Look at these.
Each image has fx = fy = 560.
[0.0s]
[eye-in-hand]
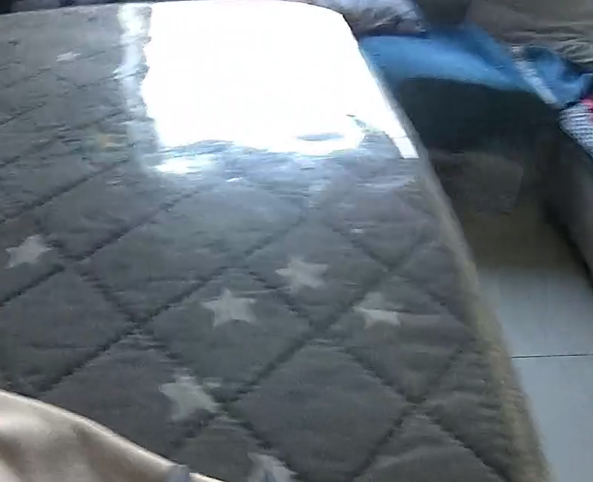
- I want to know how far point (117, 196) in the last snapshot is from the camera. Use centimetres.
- 28.7 cm from the camera.
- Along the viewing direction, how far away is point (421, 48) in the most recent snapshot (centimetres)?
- Its depth is about 156.8 cm.
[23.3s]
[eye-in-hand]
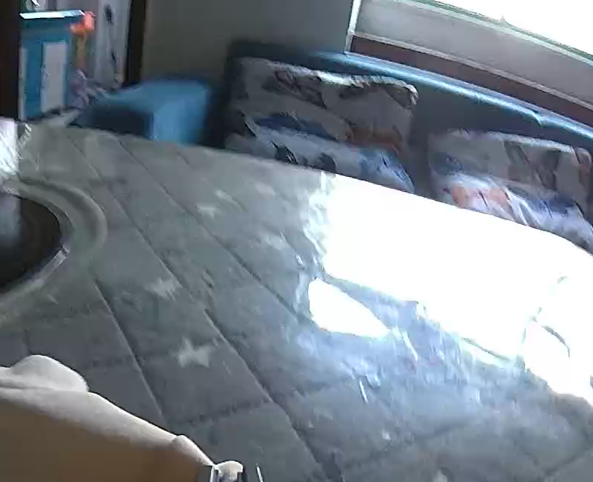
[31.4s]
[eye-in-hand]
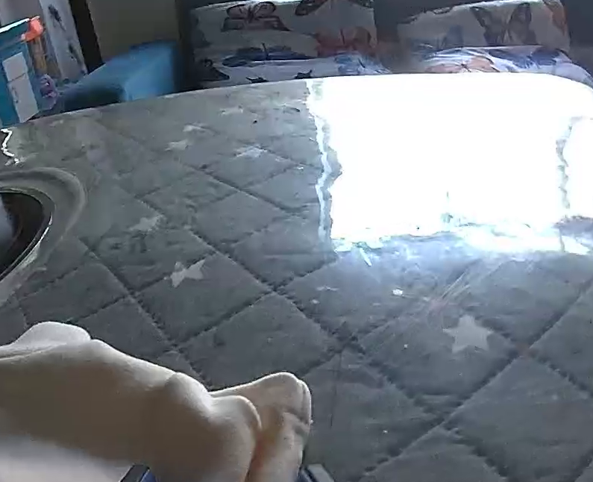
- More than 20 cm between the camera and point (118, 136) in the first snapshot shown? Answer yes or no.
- Yes
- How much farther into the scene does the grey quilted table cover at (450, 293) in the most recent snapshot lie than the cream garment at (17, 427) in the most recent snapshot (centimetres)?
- My estimate is 9.2 cm.
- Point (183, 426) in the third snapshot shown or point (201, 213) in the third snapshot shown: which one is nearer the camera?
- That would be point (183, 426) in the third snapshot shown.
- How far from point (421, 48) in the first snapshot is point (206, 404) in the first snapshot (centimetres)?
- Straight line: 156.8 cm.
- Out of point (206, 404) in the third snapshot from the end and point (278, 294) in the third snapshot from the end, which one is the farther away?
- It would be point (278, 294) in the third snapshot from the end.
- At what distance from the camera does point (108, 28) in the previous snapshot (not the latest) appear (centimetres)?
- 388.1 cm.
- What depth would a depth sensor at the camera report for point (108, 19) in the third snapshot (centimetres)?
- It's 192.0 cm away.
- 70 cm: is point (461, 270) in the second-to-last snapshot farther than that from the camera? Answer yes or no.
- No
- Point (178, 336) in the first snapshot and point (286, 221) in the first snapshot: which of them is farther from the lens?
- Probably point (286, 221) in the first snapshot.
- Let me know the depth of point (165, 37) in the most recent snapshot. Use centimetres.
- Looks like 194.1 cm.
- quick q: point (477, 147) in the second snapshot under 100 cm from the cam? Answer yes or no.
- No
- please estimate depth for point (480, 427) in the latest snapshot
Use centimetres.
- Looks like 19.0 cm.
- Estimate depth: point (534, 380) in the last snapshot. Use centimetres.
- Depth: 20.7 cm.
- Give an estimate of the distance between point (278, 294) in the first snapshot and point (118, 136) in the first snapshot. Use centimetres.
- Around 16.3 cm.
